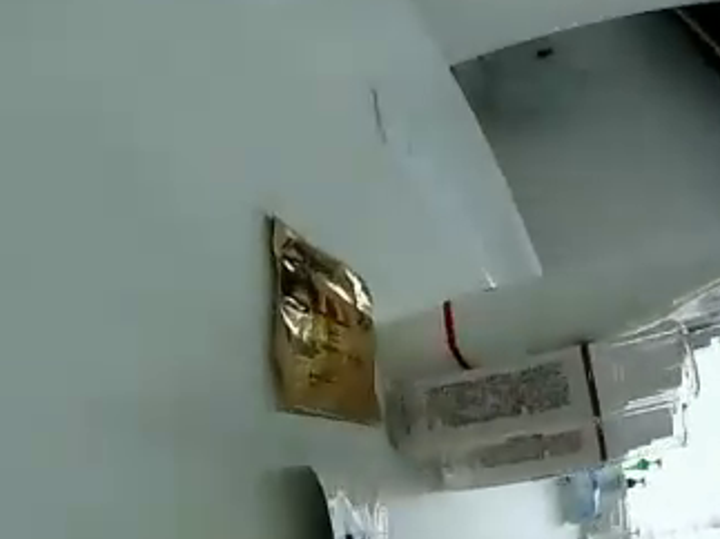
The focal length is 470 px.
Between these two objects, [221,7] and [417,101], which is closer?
[221,7]

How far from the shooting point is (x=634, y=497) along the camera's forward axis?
1826 mm

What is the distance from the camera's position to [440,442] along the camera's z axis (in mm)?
169

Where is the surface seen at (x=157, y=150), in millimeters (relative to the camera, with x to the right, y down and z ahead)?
(-56, -36, 122)

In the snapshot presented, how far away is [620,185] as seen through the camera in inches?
96.73

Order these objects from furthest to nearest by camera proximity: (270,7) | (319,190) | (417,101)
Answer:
1. (417,101)
2. (270,7)
3. (319,190)

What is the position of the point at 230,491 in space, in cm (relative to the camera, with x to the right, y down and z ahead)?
(-3.2, 5.4, 10.5)

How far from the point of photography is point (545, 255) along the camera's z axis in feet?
8.34

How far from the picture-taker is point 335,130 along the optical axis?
24.2 centimetres

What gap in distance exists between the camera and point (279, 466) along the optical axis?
12.4cm

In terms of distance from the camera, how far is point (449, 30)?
237.8cm

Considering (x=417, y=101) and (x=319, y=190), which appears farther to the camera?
(x=417, y=101)

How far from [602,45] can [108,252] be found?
148.44 inches

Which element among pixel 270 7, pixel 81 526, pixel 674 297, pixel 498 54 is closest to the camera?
pixel 81 526

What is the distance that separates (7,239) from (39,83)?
0.04 metres

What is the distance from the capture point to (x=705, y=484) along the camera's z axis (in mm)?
1663

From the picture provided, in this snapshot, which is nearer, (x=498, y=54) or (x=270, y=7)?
(x=270, y=7)

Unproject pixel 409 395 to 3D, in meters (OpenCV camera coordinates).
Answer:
(0.019, 0.048, 0.175)

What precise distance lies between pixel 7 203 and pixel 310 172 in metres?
0.14

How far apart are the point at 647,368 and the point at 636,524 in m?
2.36

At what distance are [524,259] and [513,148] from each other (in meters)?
2.14

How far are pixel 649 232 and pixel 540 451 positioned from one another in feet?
8.59

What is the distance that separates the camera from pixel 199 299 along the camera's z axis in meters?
0.12
